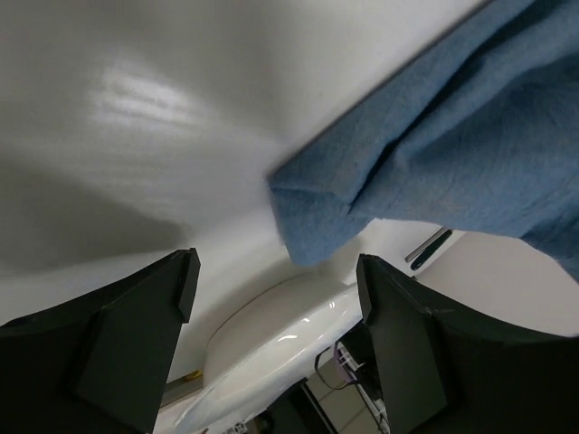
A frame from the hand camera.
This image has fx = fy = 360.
**Question:** The cloth at <465, 144> — left of the gripper or not? Answer in JSON.
**Answer:** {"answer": false}

**Question:** how far ahead of the gripper tips is the cloth at <465, 144> along its axis
Measure in millimeters. Answer in JSON.
**Answer:** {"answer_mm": 46}

